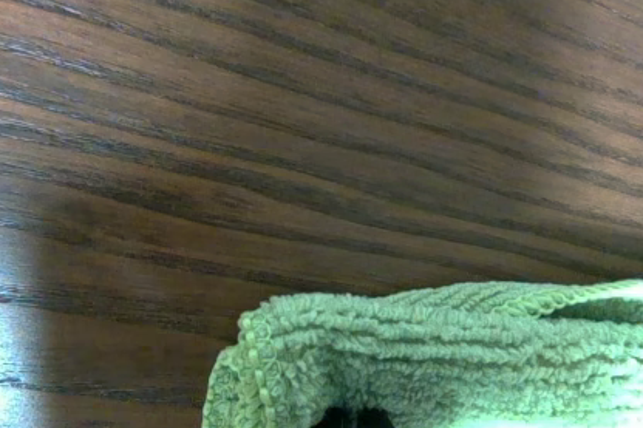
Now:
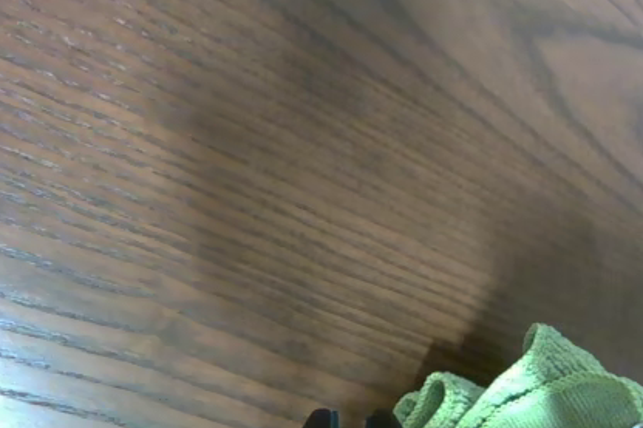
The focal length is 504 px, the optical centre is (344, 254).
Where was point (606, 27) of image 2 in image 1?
out of view
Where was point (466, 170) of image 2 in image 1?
out of view
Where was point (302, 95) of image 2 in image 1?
out of view
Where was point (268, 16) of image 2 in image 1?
out of view
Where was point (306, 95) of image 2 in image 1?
out of view
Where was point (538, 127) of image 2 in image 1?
out of view
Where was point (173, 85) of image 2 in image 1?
out of view
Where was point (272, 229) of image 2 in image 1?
out of view
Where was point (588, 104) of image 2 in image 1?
out of view
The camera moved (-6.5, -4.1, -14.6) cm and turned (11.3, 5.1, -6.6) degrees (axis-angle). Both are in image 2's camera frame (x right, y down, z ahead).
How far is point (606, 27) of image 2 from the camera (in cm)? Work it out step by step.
Same point in image 1: out of view, so can't triangulate
Estimated depth ≈ 25.4 cm
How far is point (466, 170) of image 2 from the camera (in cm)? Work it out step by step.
Same point in image 1: out of view, so can't triangulate
Estimated depth ≈ 22.5 cm
